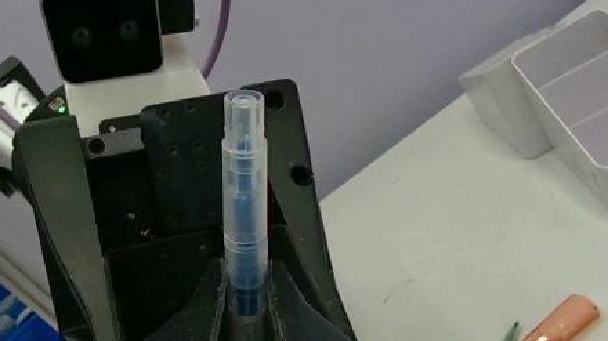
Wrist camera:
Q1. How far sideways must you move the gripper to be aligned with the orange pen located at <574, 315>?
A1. Right: 26.7 centimetres

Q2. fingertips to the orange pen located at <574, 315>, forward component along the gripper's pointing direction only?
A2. 12.7 centimetres

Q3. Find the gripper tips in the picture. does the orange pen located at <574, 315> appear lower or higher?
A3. Lower

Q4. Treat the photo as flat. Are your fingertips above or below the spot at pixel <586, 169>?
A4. Below

